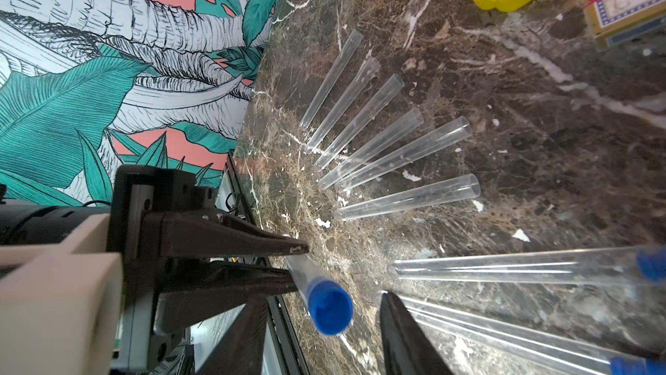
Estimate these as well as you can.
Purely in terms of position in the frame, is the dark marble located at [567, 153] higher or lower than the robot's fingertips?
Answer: The dark marble located at [567, 153] is higher in the frame.
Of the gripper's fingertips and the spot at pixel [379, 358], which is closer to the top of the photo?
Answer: The gripper's fingertips are closer to the top edge than the spot at pixel [379, 358].
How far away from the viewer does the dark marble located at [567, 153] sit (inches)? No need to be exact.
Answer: About 5 inches.
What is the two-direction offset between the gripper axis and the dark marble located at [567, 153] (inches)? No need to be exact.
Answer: 5 inches right / 1 inch up.
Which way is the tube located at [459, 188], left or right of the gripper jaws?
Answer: Right.
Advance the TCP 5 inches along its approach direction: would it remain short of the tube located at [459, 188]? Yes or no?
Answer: No.
